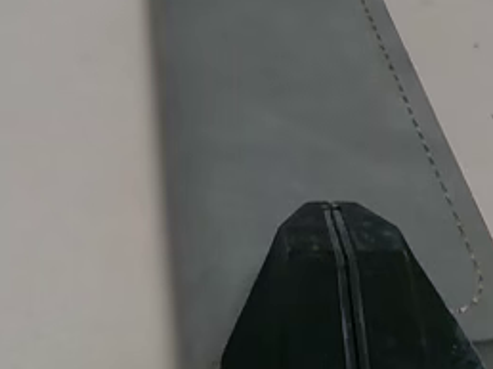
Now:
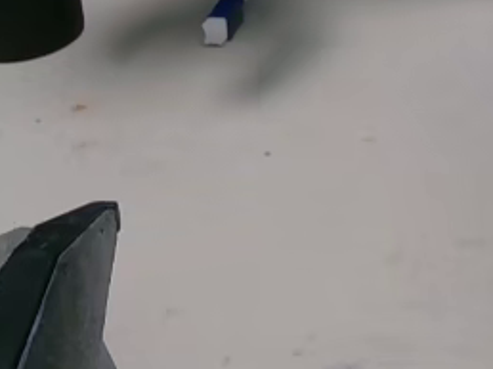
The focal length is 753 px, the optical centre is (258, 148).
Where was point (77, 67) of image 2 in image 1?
out of view
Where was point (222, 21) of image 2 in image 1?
out of view
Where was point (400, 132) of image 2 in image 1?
out of view
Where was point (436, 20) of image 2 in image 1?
out of view
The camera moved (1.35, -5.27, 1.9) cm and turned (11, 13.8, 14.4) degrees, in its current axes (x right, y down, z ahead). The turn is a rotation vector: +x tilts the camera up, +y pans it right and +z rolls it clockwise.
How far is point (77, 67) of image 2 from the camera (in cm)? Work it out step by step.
Match in image 1: out of view, so can't triangulate
Depth ≈ 34.8 cm
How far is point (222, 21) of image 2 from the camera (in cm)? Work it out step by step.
Match in image 1: out of view, so can't triangulate
Depth ≈ 34.8 cm
